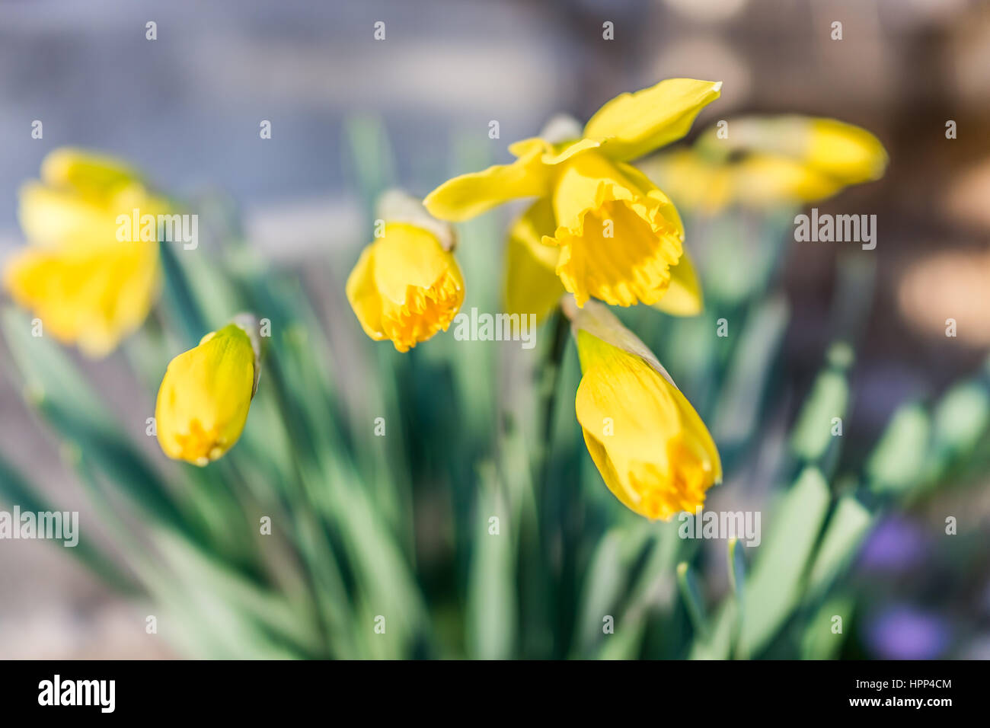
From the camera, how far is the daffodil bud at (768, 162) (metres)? About 0.281 metres.
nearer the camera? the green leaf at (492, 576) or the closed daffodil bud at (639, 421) The closed daffodil bud.
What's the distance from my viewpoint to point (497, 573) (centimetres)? About 23.9 centimetres.
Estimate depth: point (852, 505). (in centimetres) About 21.9 centimetres.
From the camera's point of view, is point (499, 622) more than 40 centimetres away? No.
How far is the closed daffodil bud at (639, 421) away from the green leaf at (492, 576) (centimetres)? About 8.3 centimetres.
